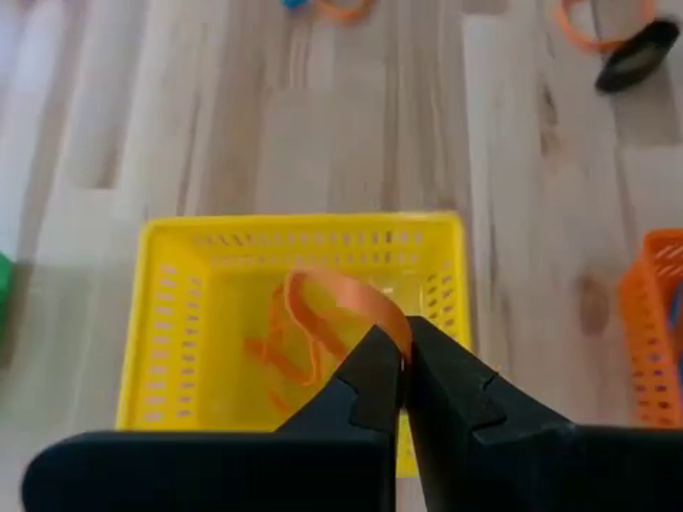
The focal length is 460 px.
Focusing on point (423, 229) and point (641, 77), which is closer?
point (423, 229)

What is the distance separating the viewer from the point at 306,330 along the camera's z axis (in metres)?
0.251

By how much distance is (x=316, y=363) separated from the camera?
0.808 ft

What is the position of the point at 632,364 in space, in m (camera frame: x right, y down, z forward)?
(0.154, 0.058, 0.235)

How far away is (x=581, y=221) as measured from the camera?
25.8cm

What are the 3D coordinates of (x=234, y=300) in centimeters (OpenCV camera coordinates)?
(-6.0, 2.5, 26.2)

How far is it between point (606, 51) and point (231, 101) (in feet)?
0.798

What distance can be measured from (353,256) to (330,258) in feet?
0.040

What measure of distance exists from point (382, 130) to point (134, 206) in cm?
16.0

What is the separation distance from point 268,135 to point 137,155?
8.4 centimetres

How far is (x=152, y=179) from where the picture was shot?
292 mm

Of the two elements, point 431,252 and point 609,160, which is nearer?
point 431,252

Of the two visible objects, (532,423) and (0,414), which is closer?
(532,423)

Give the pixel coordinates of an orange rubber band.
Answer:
(336,307)

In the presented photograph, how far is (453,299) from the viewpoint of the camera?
0.675 feet

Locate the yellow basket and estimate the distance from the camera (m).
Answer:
(174, 297), 0.233 m

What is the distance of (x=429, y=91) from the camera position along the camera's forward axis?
290 mm

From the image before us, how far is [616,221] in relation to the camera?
0.256 meters

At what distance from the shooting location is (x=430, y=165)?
0.277 metres
